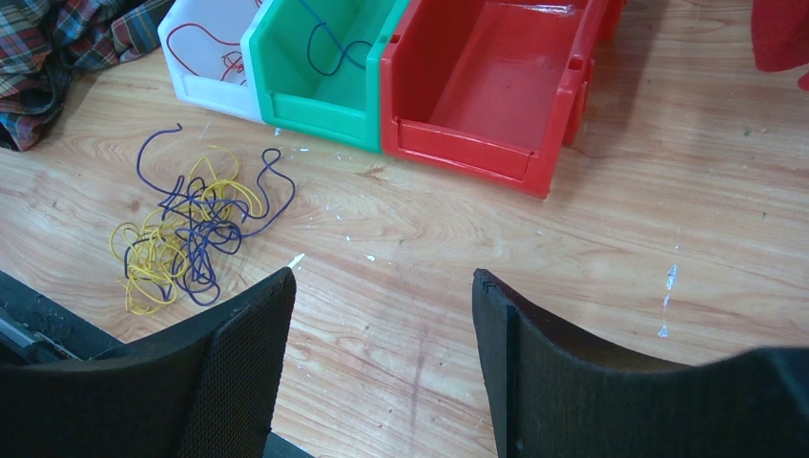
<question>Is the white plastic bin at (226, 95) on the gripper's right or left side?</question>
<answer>left</answer>
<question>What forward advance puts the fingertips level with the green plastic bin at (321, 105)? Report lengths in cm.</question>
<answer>18.9</answer>
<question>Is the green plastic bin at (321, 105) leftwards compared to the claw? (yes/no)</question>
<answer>yes</answer>
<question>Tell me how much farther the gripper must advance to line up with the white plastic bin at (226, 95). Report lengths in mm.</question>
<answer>241</answer>
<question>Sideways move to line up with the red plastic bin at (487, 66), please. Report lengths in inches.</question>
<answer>right: 2.9</answer>
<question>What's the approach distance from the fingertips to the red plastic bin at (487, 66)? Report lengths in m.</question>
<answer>0.227</answer>
